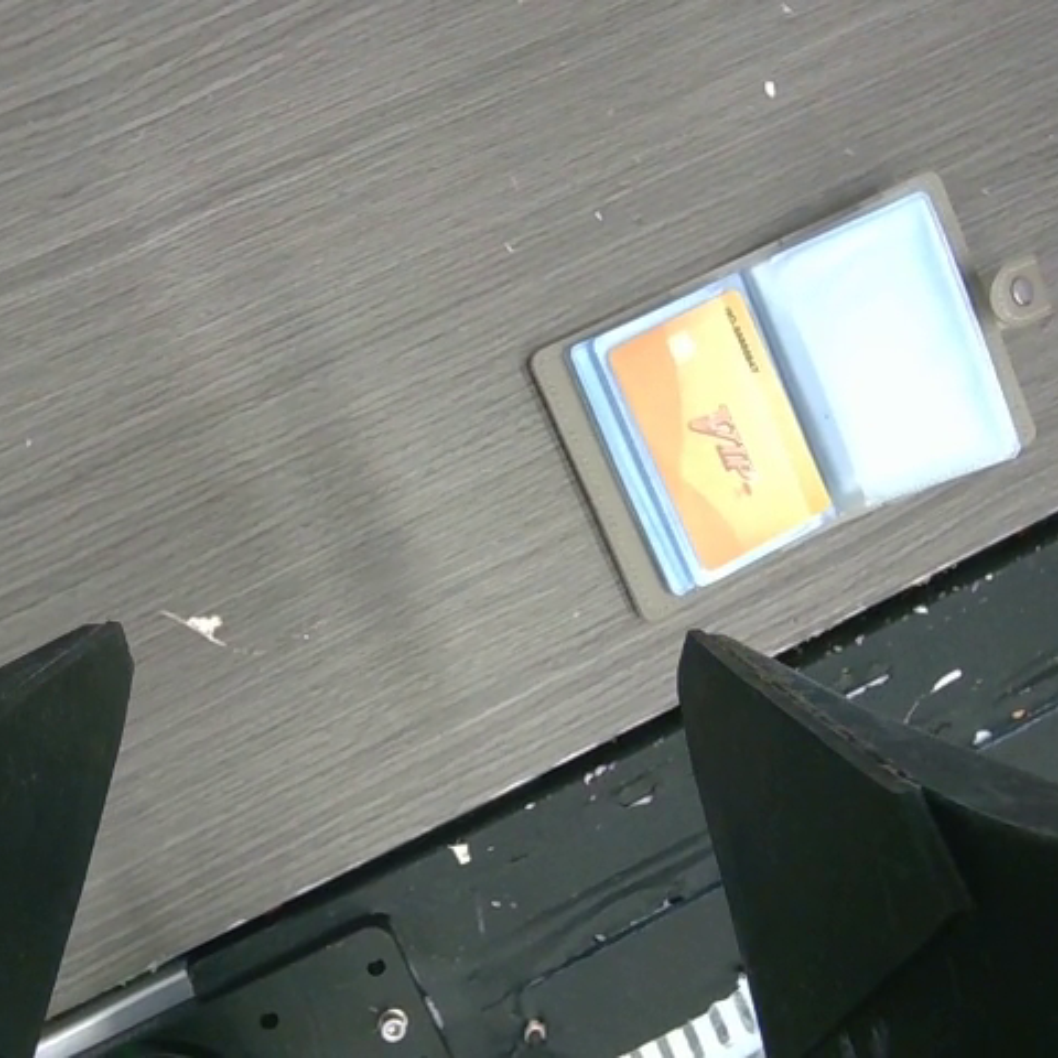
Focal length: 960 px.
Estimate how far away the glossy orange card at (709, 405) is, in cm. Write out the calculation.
Physical span ≈ 8.5 cm
Endpoints: (670, 320), (771, 538)
Span in the image = √((771 − 670)² + (538 − 320)²) = 240 px
Distance from the camera = focal length × physical span ÷ span in the image = 960 × 8.5 ÷ 240 = 34.0 cm
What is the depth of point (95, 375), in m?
0.312
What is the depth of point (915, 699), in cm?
36.0
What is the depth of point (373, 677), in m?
0.330
